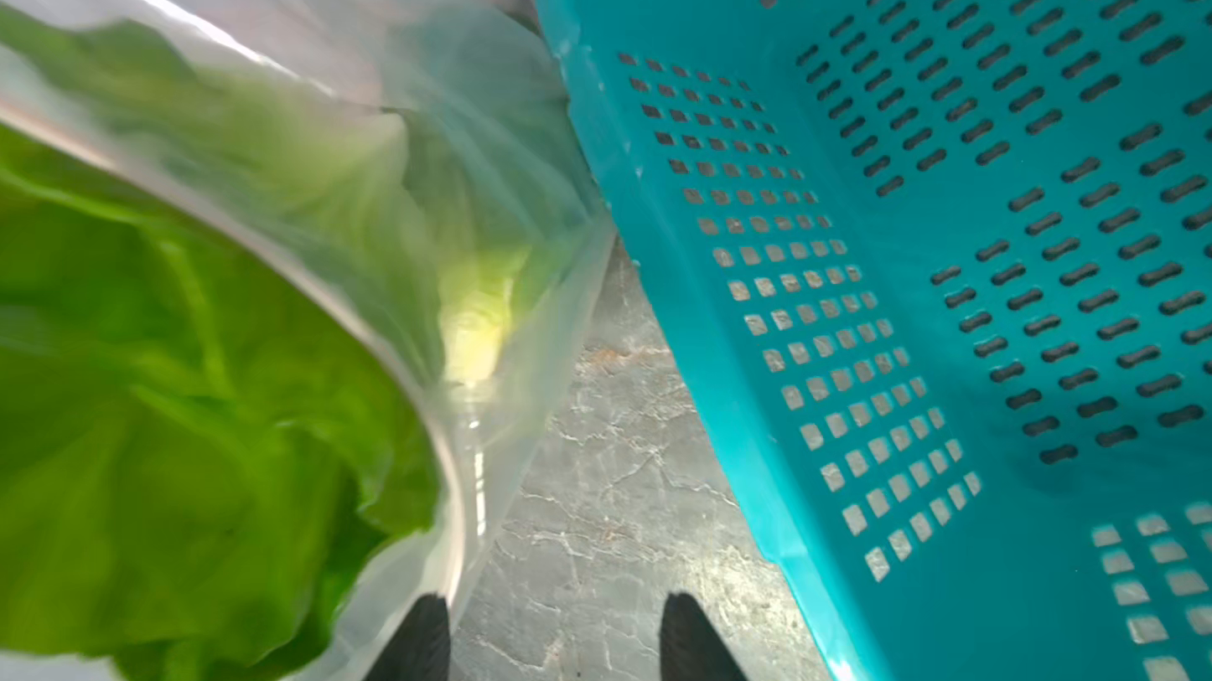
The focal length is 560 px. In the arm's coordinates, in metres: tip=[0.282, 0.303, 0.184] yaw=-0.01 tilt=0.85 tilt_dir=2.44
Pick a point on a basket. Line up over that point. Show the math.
Basket: pixel (960, 255)
Spot straight below the gripper: (840, 462)
Offset right in the picture: about 0.040 m
Offset up in the picture: about 0.073 m
Picture right, in the arm's axes = (cos(yaw), sin(yaw)) = (cos(-0.01), sin(-0.01)) = (1.000, -0.010)
Picture up, in the arm's axes = (-sin(yaw), cos(yaw)) = (0.010, 1.000)
Move = offset right * picture right + offset up * picture up = 0.040 * (1.000, -0.010) + 0.073 * (0.010, 1.000) = (0.041, 0.073) m
New position = tip + move = (0.282, 0.303) + (0.041, 0.073) = (0.323, 0.376) m
Distance to move = sqrt(0.041^2 + 0.073^2) = 0.084 m
Already lined up (within 0.02 m)? 0.084 >= 0.02, so no
